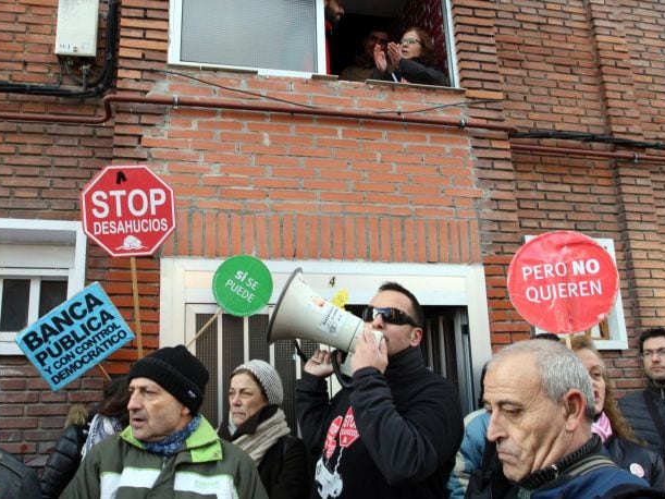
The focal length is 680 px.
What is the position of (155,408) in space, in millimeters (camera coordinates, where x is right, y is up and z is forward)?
(-742, -663, 2836)

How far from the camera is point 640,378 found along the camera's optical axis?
571 centimetres

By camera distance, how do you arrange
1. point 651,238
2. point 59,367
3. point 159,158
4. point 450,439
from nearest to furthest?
point 450,439
point 59,367
point 159,158
point 651,238

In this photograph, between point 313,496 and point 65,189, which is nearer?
point 313,496

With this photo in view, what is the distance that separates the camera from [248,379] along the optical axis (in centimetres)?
378

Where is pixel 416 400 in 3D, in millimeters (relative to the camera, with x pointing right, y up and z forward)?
(338, -608, 2723)

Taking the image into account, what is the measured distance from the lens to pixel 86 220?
419 cm

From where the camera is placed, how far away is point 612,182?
6.19 m

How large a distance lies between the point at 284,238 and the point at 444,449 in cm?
250

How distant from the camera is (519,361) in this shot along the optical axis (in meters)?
1.97

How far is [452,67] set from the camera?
5806mm

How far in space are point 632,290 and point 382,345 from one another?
396cm

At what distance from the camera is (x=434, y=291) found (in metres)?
4.97

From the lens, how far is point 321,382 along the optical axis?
335 cm

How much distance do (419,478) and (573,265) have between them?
2495 millimetres

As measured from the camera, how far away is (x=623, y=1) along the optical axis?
6801mm

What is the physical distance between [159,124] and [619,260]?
13.3ft

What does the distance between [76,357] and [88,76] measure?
2488 mm

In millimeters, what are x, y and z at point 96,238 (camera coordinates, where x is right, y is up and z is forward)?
(-1453, 70, 4172)

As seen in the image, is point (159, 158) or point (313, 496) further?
point (159, 158)

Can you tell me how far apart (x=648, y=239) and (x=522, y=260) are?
2136 mm

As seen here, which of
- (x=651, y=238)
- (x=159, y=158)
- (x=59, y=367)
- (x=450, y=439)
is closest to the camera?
(x=450, y=439)
